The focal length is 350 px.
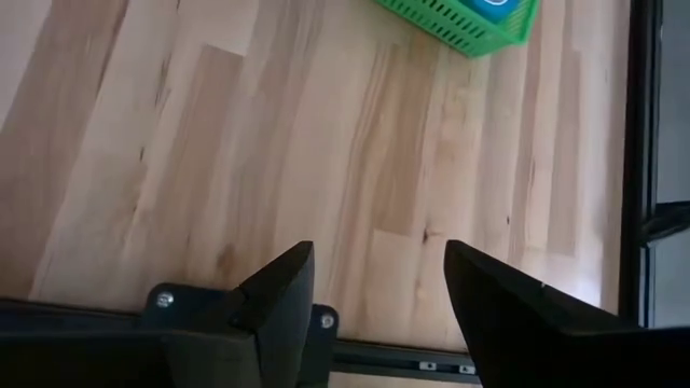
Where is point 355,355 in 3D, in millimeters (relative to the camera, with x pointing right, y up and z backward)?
(3, -121, -264)

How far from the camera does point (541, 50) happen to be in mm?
366

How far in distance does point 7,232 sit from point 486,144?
369mm

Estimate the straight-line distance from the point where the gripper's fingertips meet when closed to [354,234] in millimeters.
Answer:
172

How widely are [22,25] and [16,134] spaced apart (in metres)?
0.075

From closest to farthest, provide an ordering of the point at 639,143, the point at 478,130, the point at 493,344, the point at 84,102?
the point at 493,344
the point at 84,102
the point at 478,130
the point at 639,143

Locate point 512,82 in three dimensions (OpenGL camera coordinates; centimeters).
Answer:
(16.3, 11.4, -35.0)

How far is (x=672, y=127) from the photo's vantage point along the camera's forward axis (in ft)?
1.293

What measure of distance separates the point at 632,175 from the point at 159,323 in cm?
46.1

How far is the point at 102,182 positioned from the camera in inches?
9.20

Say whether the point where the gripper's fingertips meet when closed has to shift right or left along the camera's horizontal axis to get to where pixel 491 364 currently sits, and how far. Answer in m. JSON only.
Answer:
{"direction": "right", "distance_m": 0.022}

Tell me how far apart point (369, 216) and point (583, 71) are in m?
0.300

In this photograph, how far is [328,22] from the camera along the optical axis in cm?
29.8

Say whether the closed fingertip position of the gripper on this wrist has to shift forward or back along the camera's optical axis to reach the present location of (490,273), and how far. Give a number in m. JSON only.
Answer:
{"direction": "back", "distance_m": 0.028}

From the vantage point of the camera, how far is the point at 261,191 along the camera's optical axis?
10.39 inches

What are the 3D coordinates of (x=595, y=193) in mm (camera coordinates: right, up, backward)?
(257, 2, -363)

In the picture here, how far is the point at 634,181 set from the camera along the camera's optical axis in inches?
14.48

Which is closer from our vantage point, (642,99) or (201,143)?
(201,143)

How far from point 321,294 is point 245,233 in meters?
0.074

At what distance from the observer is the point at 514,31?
300 millimetres

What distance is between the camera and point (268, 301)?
6.8cm

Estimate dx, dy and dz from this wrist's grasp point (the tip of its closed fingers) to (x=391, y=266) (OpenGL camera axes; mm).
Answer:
(23, -40, -178)

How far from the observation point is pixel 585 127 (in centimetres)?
37.1

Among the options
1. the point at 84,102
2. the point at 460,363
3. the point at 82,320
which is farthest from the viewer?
the point at 460,363

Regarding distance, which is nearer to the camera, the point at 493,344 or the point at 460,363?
the point at 493,344

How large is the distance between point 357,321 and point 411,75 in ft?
0.713

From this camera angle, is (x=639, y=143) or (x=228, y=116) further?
(x=639, y=143)
